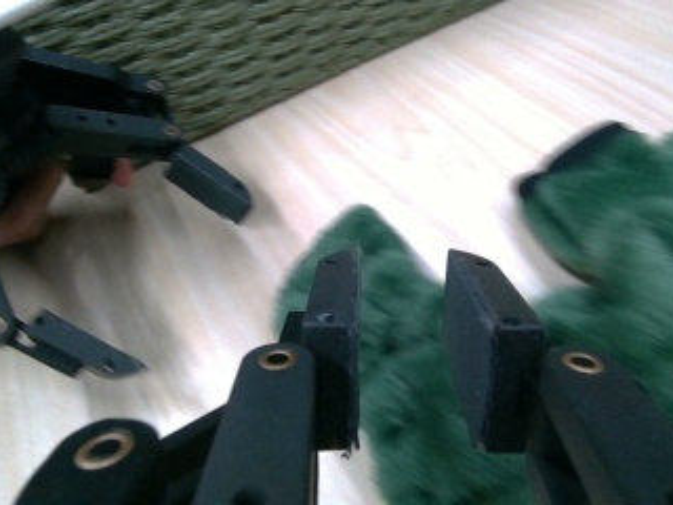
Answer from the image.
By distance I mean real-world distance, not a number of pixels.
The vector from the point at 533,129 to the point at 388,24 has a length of 117 mm.
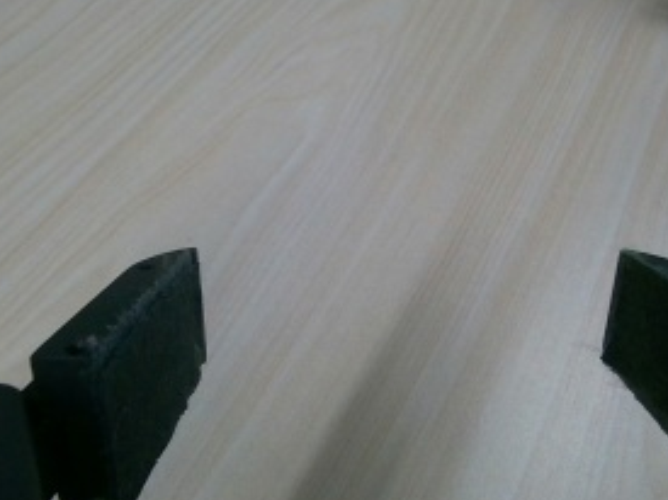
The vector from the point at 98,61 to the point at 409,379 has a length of 184 mm.
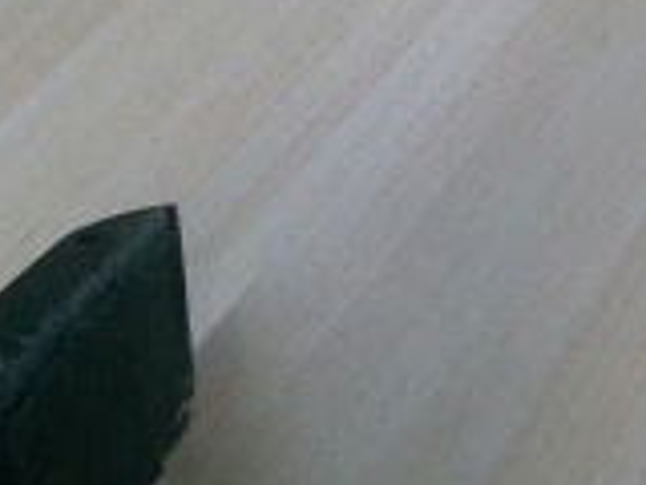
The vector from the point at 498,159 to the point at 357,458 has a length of 43 mm.
